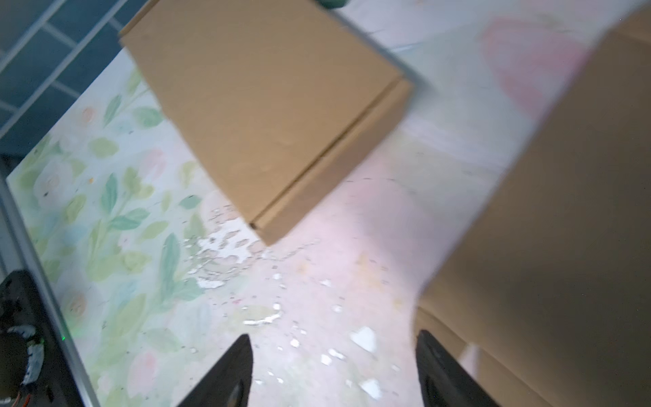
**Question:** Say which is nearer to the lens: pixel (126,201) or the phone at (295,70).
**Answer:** I can't see the phone here.

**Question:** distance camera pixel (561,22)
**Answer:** 21.2 cm, roughly.

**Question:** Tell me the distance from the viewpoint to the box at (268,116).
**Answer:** 19.2 cm or so.

